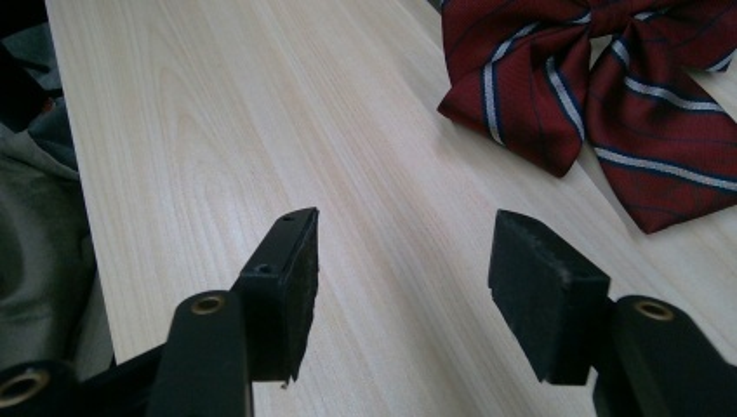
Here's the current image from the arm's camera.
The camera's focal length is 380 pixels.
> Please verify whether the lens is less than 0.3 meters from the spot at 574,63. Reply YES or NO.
YES.
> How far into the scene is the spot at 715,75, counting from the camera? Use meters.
It's roughly 0.175 meters from the lens.
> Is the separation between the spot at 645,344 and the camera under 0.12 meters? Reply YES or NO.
YES.
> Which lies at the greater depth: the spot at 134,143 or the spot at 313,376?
The spot at 134,143, I'd say.
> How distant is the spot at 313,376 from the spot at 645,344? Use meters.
That's roughly 0.131 meters.
